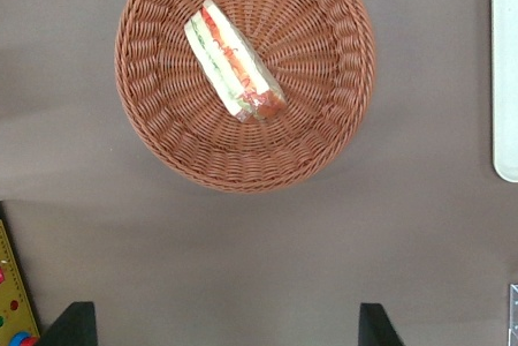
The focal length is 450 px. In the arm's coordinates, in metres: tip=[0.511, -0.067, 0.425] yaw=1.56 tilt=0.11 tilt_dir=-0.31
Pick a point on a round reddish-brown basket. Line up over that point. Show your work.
Round reddish-brown basket: pixel (298, 9)
Going straight down, the gripper lands at: (262, 121)
Gap right in the image ~ 0.044 m
Gap up in the image ~ 0.130 m
Image right, in the arm's axes = (cos(yaw), sin(yaw)) = (cos(1.56), sin(1.56)) = (0.011, 1.000)
Image up, in the arm's axes = (-sin(yaw), cos(yaw)) = (-1.000, 0.011)
Move = gap right * image right + gap up * image up = 0.044 * (0.011, 1.000) + 0.130 * (-1.000, 0.011) = (-0.130, 0.045) m
Target = tip + move = (0.511, -0.067) + (-0.130, 0.045) = (0.381, -0.022) m
Distance to move = sqrt((-0.130)**2 + 0.045**2) = 0.138 m
Lined up before the move (within 0.02 m)? 0.138 >= 0.02, so no
